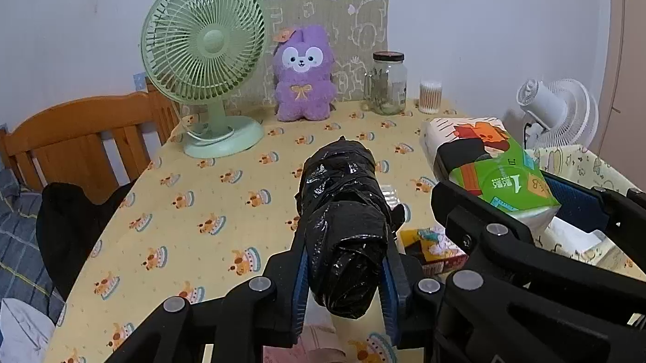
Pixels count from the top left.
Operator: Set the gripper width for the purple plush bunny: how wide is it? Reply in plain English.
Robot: 4.8 inches or so.
